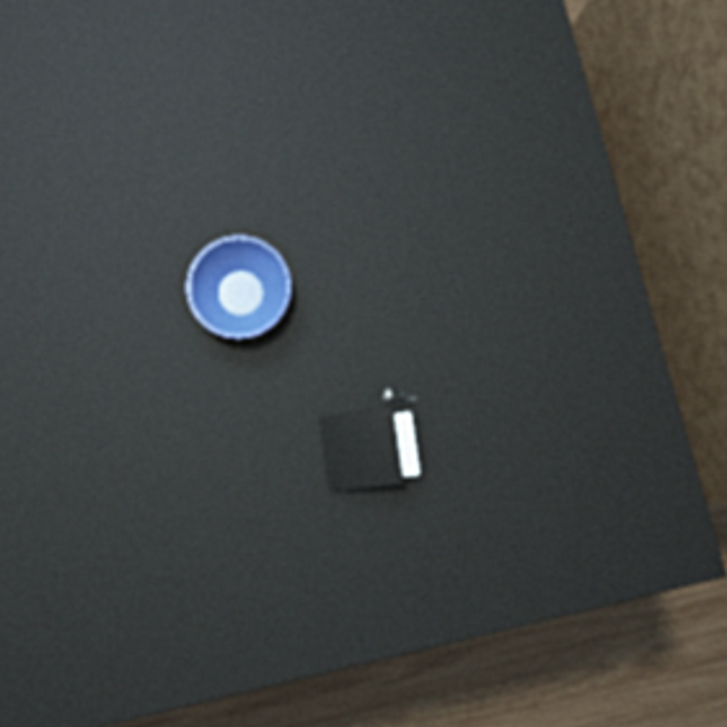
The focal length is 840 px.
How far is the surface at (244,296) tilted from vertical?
About 88 deg.

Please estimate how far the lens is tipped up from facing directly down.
About 8 deg.

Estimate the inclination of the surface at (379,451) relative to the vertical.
About 72 deg.

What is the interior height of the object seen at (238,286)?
About 1.4 in.

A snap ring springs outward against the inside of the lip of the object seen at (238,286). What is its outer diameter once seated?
About 3.8 in.

